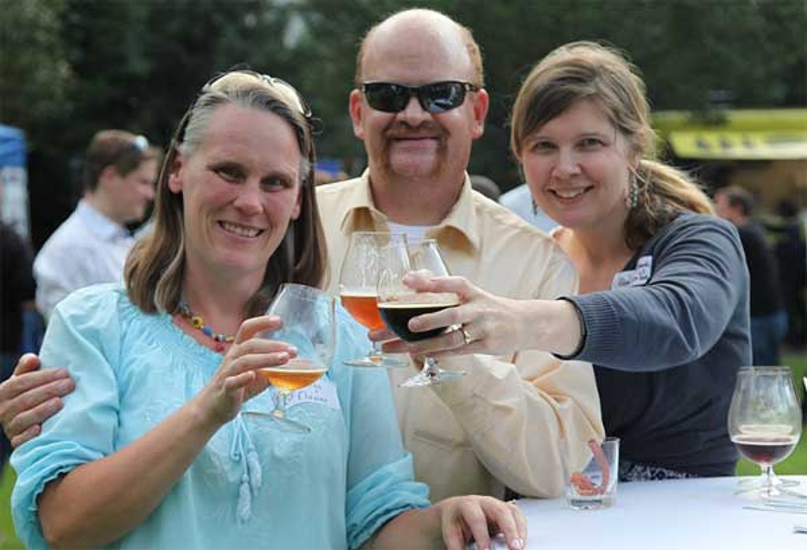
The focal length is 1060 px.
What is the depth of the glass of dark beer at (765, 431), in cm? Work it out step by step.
Endpoints: (765, 366), (765, 497)
Actual size: about 36.0 cm
Apparent size = 497 - 366 = 131 px
Depth = focal length * actual size / apparent size = 1060 * 36.0 / 131 = 291.3 cm
